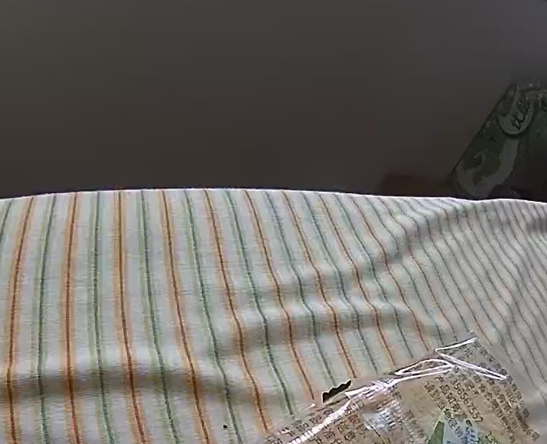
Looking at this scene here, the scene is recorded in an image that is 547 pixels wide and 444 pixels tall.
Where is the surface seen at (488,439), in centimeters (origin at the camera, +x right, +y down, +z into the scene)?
(5.7, 5.7, 10.7)

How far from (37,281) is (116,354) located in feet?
0.133

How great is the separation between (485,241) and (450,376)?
0.497 ft

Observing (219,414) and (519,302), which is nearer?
(219,414)

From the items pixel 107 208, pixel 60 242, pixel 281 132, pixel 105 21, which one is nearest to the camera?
pixel 60 242

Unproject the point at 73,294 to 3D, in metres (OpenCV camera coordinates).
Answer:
(-0.067, 0.020, 0.145)

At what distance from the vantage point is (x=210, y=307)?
15.8cm

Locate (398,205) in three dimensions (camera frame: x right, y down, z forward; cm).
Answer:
(6.6, -1.0, 24.7)

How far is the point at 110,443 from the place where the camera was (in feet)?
0.366

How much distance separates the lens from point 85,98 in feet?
1.776

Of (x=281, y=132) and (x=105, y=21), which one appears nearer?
(x=105, y=21)

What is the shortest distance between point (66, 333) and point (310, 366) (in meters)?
0.081

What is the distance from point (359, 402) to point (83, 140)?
561 mm

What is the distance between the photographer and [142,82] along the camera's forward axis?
556mm

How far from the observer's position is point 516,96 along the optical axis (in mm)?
731

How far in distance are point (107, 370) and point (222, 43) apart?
502mm

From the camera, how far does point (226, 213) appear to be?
0.197m

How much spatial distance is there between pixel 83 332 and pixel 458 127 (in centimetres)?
77.0

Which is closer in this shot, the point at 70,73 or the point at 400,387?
the point at 400,387

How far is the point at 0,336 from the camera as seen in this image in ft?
0.411

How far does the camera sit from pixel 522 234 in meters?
0.267

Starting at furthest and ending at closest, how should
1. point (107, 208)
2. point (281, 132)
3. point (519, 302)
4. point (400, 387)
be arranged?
point (281, 132)
point (519, 302)
point (107, 208)
point (400, 387)

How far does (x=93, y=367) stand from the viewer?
127 millimetres
